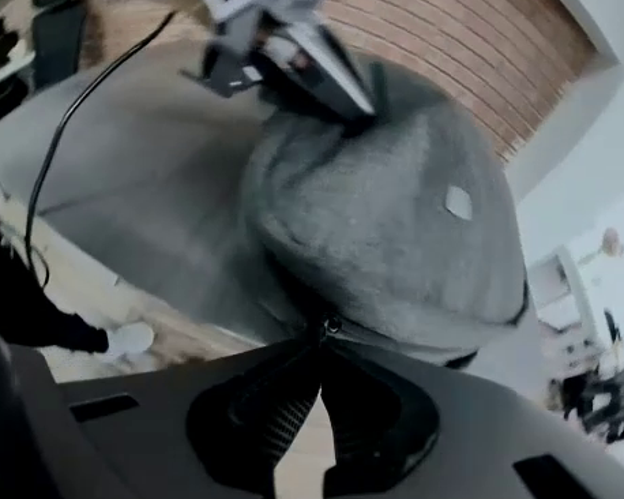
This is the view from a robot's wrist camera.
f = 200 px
(1) Identify the one closer to the camera: the surface at (402,201) or the surface at (383,361).
Solution: surface at (383,361)
(2) farther from camera: the surface at (344,237) than the surface at (380,135)? Return a boolean.
Solution: false
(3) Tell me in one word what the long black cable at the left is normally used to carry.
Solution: Electricity
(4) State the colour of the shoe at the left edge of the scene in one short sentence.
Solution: The shoe is white.
(5) The surface at (402,201) to the grey fabric bag at (388,214), how far? Report lengths in meters. Digits only.
Solution: 0.017
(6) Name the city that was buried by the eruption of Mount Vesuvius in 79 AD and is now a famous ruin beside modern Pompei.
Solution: Pompeii
(7) What's the range from the camera to the grey fabric bag at (388,214)? Report lengths in meters. Digits only.
Solution: 0.125
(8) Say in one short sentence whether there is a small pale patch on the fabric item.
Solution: Yes, there is a small pale patch on the fabric.
